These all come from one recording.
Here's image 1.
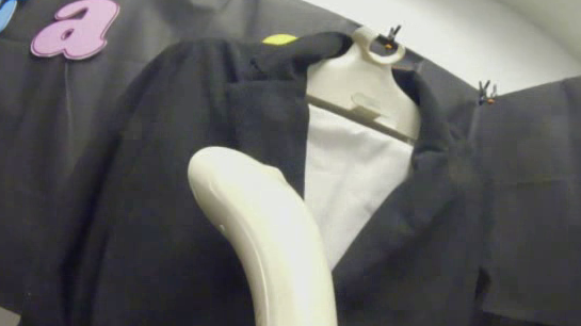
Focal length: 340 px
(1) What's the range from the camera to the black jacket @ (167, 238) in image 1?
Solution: 21.4cm.
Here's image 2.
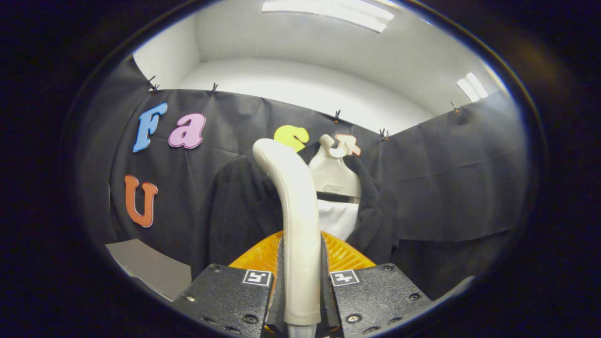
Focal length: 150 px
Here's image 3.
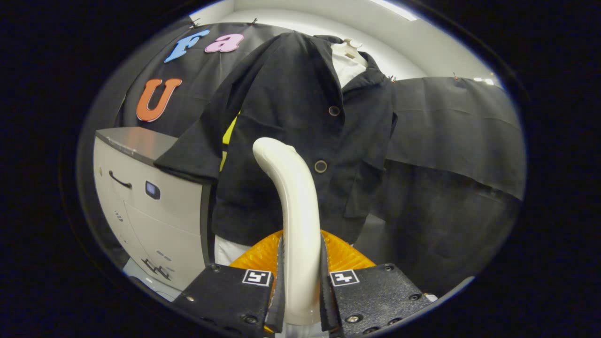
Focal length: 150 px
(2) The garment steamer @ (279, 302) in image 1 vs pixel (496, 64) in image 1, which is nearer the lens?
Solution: The garment steamer @ (279, 302) in image 1.
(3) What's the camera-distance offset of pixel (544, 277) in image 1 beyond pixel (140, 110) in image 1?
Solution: 30.3cm.
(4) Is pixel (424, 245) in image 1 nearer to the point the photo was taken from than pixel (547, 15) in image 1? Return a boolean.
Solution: True
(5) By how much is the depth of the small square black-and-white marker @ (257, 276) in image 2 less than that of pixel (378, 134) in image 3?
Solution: 25.2cm.
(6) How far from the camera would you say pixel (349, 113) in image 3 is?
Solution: 26.9cm.
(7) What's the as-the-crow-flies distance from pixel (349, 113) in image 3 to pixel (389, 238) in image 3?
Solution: 87.0cm.
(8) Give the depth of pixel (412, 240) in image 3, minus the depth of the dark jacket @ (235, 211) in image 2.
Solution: 38.5cm.
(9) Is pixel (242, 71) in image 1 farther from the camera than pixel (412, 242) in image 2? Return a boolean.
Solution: False
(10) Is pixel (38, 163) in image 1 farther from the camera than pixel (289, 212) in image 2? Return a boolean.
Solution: True
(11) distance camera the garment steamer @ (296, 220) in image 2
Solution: 10.7cm.
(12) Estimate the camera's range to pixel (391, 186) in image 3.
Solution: 83.0cm.
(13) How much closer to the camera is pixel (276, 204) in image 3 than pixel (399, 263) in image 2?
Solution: 36.1cm.
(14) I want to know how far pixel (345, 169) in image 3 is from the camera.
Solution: 28.5cm.
